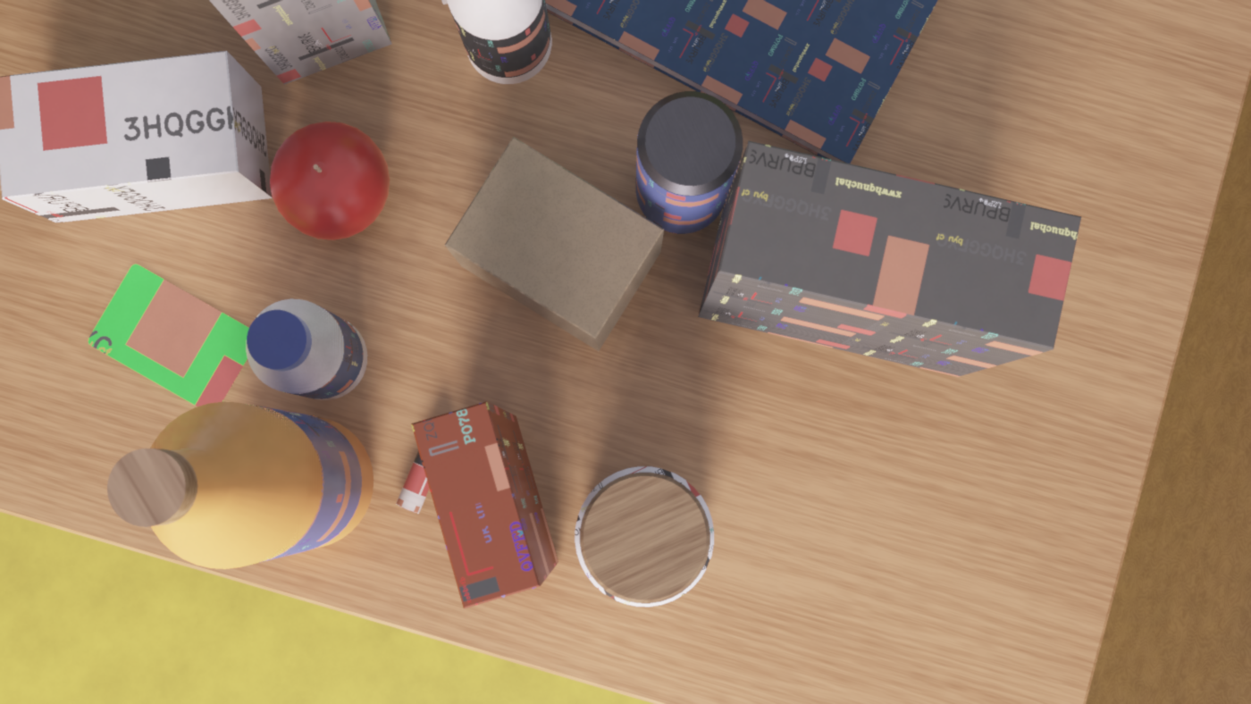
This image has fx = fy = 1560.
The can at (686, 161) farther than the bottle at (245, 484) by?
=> 10.6 centimeters
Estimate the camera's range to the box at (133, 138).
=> 82.9 centimeters
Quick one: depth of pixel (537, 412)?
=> 89.8 centimeters
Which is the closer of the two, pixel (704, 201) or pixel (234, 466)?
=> pixel (234, 466)
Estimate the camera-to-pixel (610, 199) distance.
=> 81.9 centimeters
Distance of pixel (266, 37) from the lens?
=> 82.6 centimeters
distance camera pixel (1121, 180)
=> 90.8 centimeters
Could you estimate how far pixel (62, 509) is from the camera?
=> 89.4 centimeters
